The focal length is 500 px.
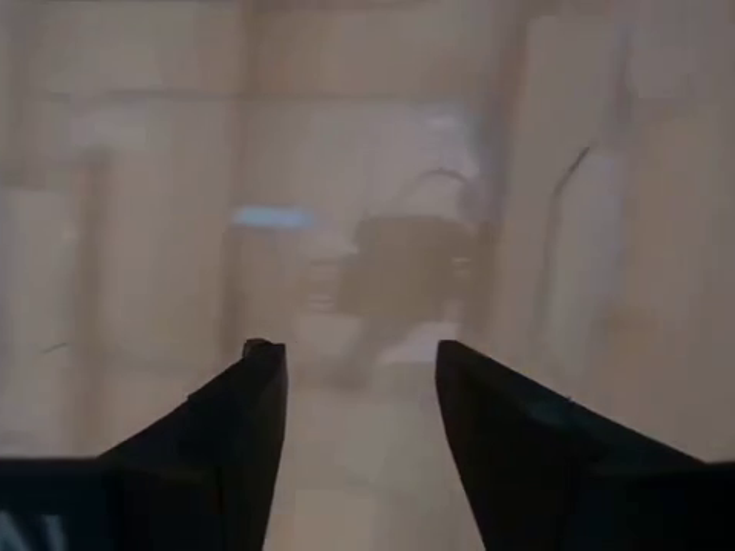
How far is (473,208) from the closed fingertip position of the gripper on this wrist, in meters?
0.158

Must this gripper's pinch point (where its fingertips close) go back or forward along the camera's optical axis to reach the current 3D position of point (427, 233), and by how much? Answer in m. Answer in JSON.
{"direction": "forward", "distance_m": 0.141}

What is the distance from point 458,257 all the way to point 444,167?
0.045m

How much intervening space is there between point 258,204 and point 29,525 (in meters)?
0.229

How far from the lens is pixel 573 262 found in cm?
25.0

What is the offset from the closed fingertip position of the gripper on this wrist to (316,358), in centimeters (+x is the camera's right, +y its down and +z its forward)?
(-2.8, 2.4, 14.8)

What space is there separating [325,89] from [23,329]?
212 millimetres

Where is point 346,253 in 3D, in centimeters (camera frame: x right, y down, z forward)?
(-1.1, -1.1, 25.3)

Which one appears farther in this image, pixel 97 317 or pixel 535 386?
pixel 97 317

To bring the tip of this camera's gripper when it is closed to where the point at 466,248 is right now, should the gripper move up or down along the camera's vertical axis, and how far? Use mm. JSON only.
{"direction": "up", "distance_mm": 33}

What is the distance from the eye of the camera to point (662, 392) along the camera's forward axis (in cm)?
25.3

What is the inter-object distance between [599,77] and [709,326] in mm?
130

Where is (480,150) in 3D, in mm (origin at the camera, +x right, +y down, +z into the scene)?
(54, -61, 247)

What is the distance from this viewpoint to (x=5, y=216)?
0.841 ft

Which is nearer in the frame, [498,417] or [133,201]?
[498,417]

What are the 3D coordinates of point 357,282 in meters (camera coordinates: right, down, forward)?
(-0.006, 0.004, 0.254)

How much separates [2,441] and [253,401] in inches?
11.17

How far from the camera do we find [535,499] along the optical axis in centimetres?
7.1

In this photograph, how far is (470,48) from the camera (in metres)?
0.244

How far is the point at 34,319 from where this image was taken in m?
0.260

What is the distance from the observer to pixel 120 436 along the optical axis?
0.866 feet

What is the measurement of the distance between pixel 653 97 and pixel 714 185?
0.051 metres

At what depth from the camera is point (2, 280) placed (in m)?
0.259

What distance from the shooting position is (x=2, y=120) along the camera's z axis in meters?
0.253
